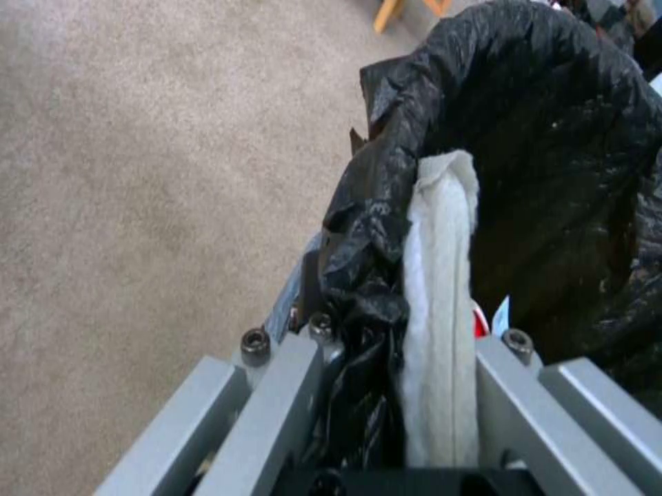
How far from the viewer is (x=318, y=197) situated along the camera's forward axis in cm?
65.5

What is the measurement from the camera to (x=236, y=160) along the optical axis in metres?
0.598

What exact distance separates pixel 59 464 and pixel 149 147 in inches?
13.36

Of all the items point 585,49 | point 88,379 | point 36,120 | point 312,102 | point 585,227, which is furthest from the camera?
point 312,102

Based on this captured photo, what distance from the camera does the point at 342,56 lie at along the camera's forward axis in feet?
2.943

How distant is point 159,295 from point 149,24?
41.8 cm

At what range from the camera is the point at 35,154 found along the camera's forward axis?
17.57 inches

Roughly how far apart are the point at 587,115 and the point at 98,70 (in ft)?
2.113

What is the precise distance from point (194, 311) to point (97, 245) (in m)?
0.137

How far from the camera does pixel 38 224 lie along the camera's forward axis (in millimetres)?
416

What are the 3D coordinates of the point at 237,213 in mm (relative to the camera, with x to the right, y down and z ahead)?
(-151, -41, 556)

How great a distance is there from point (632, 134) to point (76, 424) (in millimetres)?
500

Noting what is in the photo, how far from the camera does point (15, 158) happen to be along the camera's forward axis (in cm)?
43.3

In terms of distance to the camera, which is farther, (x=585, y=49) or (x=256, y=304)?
(x=256, y=304)

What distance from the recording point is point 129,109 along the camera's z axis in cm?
53.8

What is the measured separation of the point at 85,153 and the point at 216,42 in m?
0.326

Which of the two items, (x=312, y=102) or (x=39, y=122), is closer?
(x=39, y=122)

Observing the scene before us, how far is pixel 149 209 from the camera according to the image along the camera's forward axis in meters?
0.490

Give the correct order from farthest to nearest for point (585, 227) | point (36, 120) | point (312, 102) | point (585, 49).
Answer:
1. point (312, 102)
2. point (36, 120)
3. point (585, 227)
4. point (585, 49)

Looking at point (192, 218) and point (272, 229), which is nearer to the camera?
point (192, 218)

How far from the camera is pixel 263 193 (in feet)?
1.958

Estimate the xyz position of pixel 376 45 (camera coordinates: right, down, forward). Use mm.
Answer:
(141, -452, 1014)

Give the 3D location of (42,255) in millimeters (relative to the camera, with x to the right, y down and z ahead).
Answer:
(-346, 9, 405)
